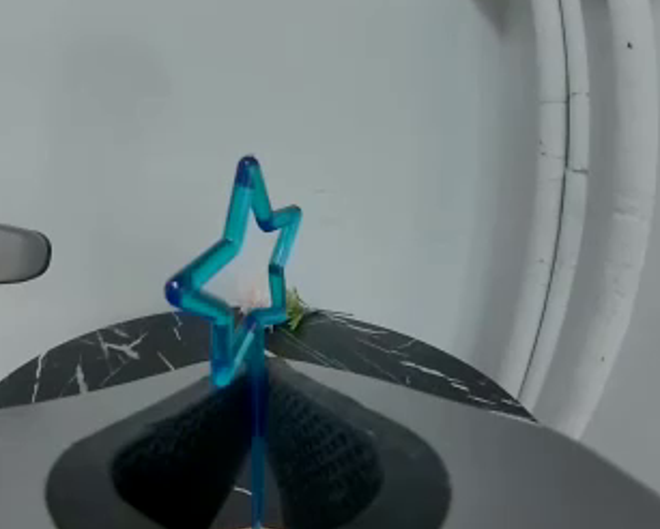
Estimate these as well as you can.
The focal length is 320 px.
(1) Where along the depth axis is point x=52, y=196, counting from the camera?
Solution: 556 millimetres
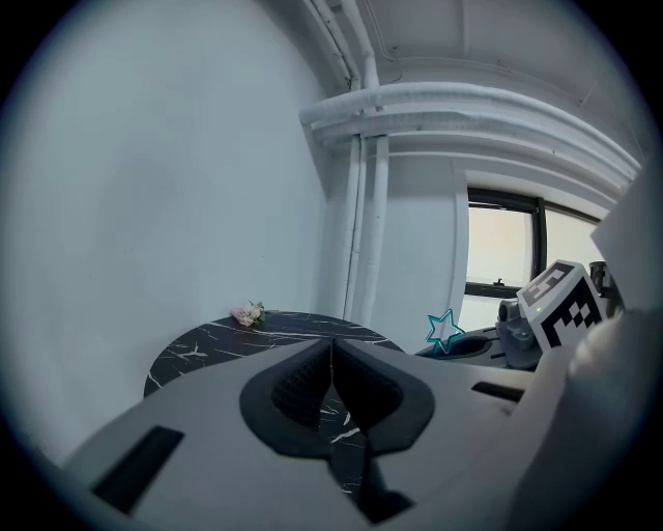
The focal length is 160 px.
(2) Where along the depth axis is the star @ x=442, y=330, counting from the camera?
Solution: 1014 millimetres
